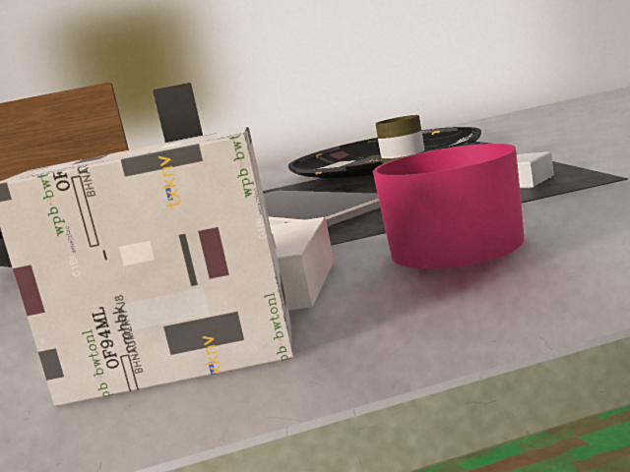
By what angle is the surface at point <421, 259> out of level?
87°.
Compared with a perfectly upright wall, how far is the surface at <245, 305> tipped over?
0°.
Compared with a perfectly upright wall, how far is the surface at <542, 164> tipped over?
0°.
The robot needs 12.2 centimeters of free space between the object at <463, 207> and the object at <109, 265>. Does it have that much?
No.
